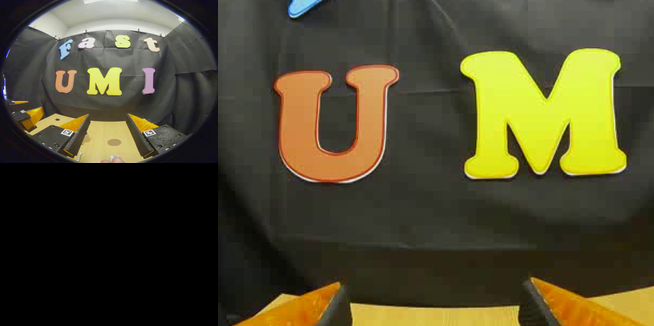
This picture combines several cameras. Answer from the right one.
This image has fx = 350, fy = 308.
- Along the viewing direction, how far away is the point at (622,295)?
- Roughly 623 millimetres from the viewpoint.
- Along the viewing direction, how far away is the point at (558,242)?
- Roughly 645 millimetres from the viewpoint.
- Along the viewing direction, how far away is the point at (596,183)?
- Roughly 648 millimetres from the viewpoint.
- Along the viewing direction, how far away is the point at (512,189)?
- Roughly 668 millimetres from the viewpoint.
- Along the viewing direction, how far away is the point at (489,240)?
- Roughly 658 millimetres from the viewpoint.
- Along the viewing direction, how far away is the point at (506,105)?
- Roughly 674 millimetres from the viewpoint.
